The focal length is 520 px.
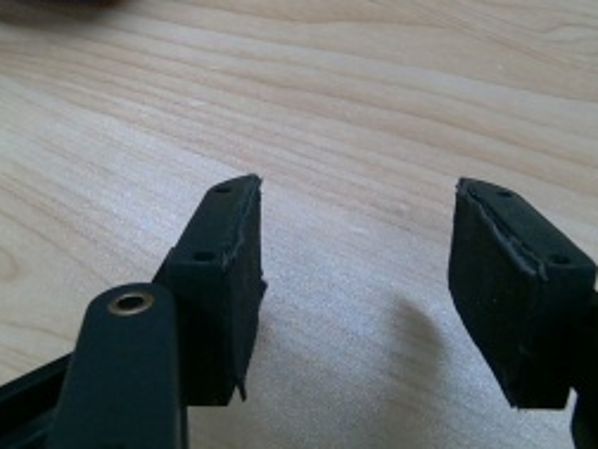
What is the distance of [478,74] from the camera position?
0.160m

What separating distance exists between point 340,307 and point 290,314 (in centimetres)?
1.1

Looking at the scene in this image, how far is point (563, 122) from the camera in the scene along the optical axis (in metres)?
0.151

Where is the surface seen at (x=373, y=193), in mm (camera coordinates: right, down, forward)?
(19, -8, 133)

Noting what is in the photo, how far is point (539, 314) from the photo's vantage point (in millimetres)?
69

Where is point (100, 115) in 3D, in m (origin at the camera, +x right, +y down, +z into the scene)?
(-0.054, -0.030, 0.141)

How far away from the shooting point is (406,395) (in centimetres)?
10.7

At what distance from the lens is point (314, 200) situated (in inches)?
5.15

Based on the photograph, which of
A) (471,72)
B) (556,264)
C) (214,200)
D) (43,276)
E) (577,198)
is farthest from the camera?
(471,72)

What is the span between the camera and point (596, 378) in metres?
0.067

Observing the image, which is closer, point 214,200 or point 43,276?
point 214,200

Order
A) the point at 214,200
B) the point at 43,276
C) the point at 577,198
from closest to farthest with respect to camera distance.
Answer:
the point at 214,200, the point at 43,276, the point at 577,198

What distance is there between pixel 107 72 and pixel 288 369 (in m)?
0.100

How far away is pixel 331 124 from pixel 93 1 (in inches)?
3.57

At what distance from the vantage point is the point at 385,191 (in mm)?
134

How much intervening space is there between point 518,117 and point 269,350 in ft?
0.331

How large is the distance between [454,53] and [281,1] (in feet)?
0.200

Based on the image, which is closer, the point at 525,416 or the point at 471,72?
the point at 525,416

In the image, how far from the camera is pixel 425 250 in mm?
125

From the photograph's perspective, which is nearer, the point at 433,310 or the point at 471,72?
the point at 433,310

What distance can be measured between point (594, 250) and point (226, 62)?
0.115 m

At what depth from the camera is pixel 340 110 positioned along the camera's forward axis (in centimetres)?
14.8

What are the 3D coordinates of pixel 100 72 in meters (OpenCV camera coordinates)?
(-0.057, -0.044, 0.150)
